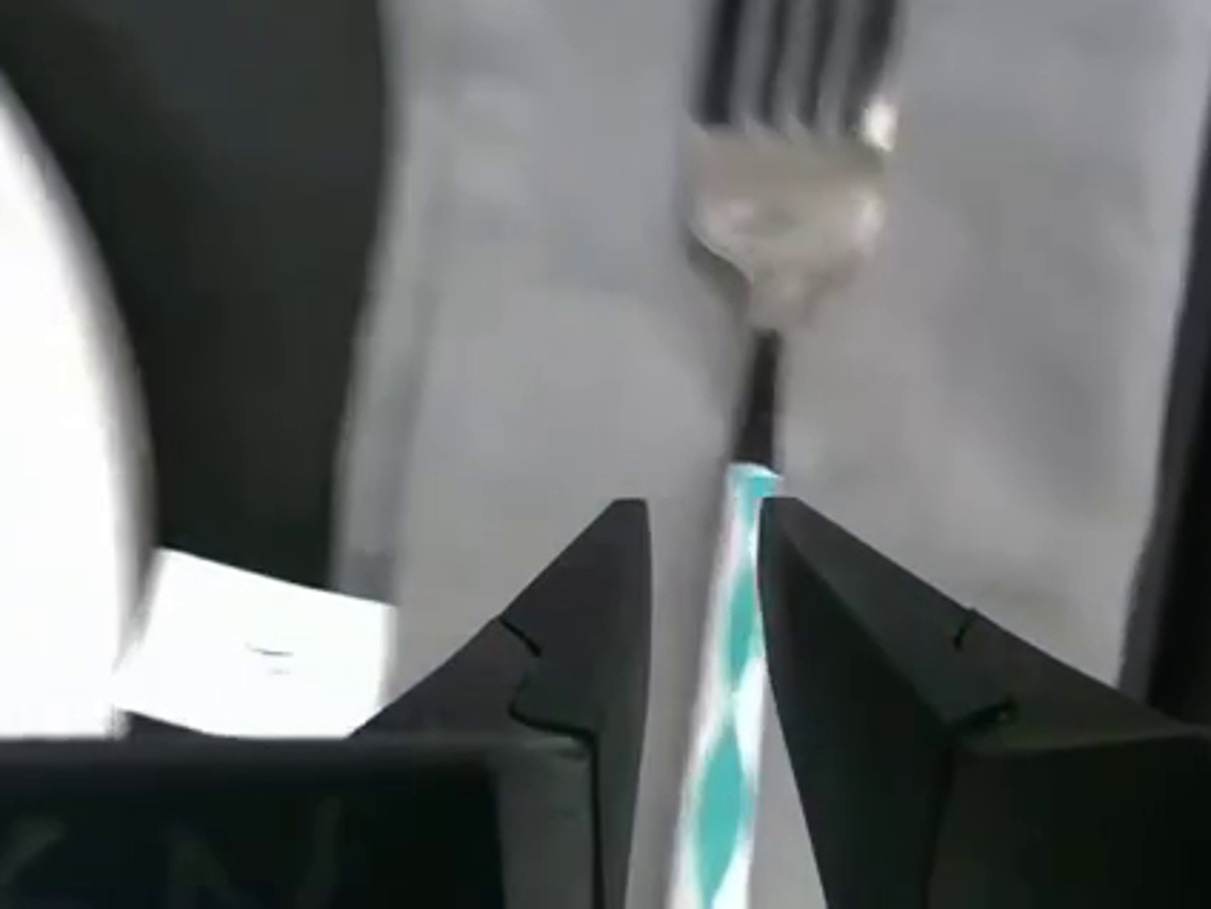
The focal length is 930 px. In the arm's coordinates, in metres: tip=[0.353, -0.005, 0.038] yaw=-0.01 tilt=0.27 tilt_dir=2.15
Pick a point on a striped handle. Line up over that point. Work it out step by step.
Striped handle: pixel (712, 856)
Where the gripper would land: (741, 486)
Error right in the picture ≈ -0.003 m
Error up in the picture ≈ -0.059 m
Picture right, in the arm's axes = (cos(yaw), sin(yaw)) = (cos(-0.01), sin(-0.01)) = (1.000, -0.010)
Picture up, in the arm's axes = (-sin(yaw), cos(yaw)) = (0.010, 1.000)
Move = error right * picture right + error up * picture up = -0.003 * (1.000, -0.010) + (-0.059) * (0.010, 1.000) = (-0.004, -0.059) m
New position = tip + move = (0.353, -0.005) + (-0.004, -0.059) = (0.349, -0.064) m
Distance to move = sqrt((-0.004)^2 + (-0.059)^2) = 0.059 m
Already lined up (within 0.02 m)? 0.059 >= 0.02, so no
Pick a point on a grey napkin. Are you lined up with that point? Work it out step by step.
Grey napkin: pixel (978, 364)
Where the gripper would land: (741, 486)
Error right in the picture ≈ 0.036 m
Error up in the picture ≈ 0.018 m
Picture right, in the arm's axes = (cos(yaw), sin(yaw)) = (cos(-0.01), sin(-0.01)) = (1.000, -0.010)
Picture up, in the arm's axes = (-sin(yaw), cos(yaw)) = (0.010, 1.000)
Move = error right * picture right + error up * picture up = 0.036 * (1.000, -0.010) + 0.018 * (0.010, 1.000) = (0.036, 0.018) m
New position = tip + move = (0.353, -0.005) + (0.036, 0.018) = (0.389, 0.013) m
Distance to move = sqrt(0.036^2 + 0.018^2) = 0.040 m
Lined up (within 0.02 m)? 0.040 >= 0.02, so no
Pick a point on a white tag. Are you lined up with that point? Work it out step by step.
White tag: pixel (255, 661)
Where the gripper would land: (741, 486)
Error right in the picture ≈ -0.078 m
Error up in the picture ≈ -0.031 m
Picture right, in the arm's axes = (cos(yaw), sin(yaw)) = (cos(-0.01), sin(-0.01)) = (1.000, -0.010)
Picture up, in the arm's axes = (-sin(yaw), cos(yaw)) = (0.010, 1.000)
Move = error right * picture right + error up * picture up = -0.078 * (1.000, -0.010) + (-0.031) * (0.010, 1.000) = (-0.078, -0.030) m
New position = tip + move = (0.353, -0.005) + (-0.078, -0.030) = (0.275, -0.035) m
Distance to move = sqrt((-0.078)^2 + (-0.030)^2) = 0.084 m
Lined up (within 0.02 m)? 0.084 >= 0.02, so no
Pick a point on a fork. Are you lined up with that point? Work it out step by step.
Fork: pixel (795, 98)
Where the gripper would land: (741, 486)
Error right in the picture ≈ 0.007 m
Error up in the picture ≈ 0.058 m
Picture right, in the arm's axes = (cos(yaw), sin(yaw)) = (cos(-0.01), sin(-0.01)) = (1.000, -0.010)
Picture up, in the arm's axes = (-sin(yaw), cos(yaw)) = (0.010, 1.000)
Move = error right * picture right + error up * picture up = 0.007 * (1.000, -0.010) + 0.058 * (0.010, 1.000) = (0.008, 0.058) m
New position = tip + move = (0.353, -0.005) + (0.008, 0.058) = (0.361, 0.053) m
Distance to move = sqrt(0.008^2 + 0.058^2) = 0.059 m
Lined up (within 0.02 m)? 0.059 >= 0.02, so no
